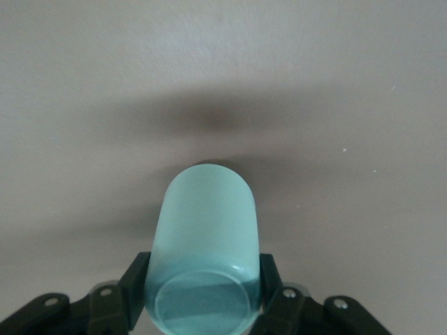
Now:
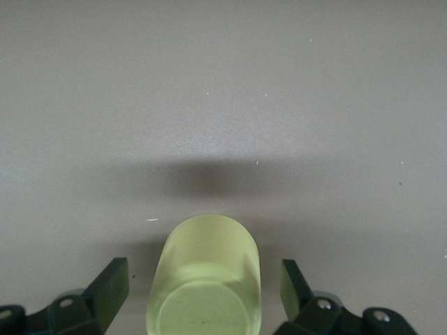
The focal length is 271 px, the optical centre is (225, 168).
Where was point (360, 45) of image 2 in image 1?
out of view
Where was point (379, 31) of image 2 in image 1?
out of view
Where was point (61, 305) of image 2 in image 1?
on the gripper
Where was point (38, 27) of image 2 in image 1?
out of view
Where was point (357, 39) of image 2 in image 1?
out of view
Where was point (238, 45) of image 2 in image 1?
out of view
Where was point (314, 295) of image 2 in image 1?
on the gripper
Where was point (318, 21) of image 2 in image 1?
out of view
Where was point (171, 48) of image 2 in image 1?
out of view
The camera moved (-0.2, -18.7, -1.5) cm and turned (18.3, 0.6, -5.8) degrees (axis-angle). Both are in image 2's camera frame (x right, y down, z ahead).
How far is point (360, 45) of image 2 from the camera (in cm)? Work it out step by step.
Same point in image 1: out of view, so can't triangulate
Estimated depth ≈ 21.1 cm
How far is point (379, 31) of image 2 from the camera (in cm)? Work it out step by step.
Same point in image 1: out of view, so can't triangulate
Estimated depth ≈ 21.1 cm
